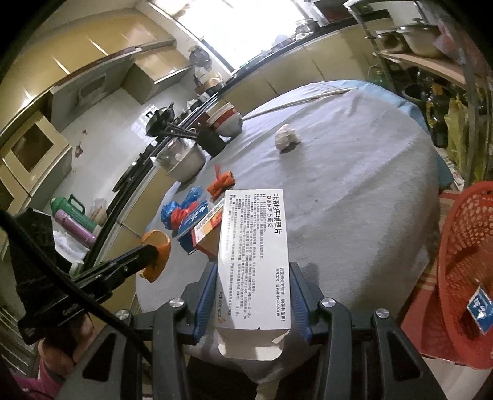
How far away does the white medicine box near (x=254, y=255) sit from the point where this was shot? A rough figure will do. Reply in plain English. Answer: The camera sees the white medicine box near (x=254, y=255) at a depth of 5 in.
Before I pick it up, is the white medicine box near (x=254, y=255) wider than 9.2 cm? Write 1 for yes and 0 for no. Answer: 0
